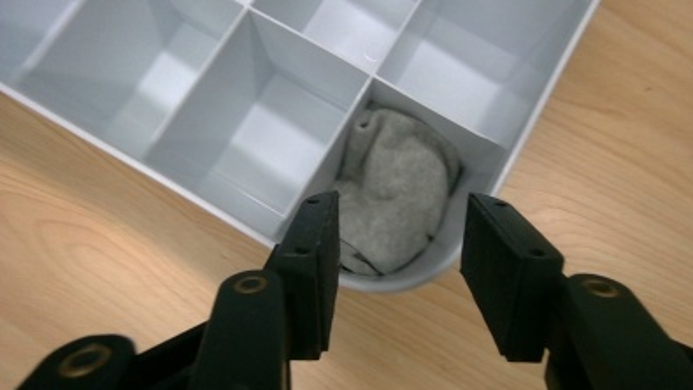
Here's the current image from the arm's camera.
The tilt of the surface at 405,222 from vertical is 81 degrees.
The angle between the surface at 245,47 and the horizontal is 89 degrees.
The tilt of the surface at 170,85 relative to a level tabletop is 3 degrees.
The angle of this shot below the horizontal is 79 degrees.
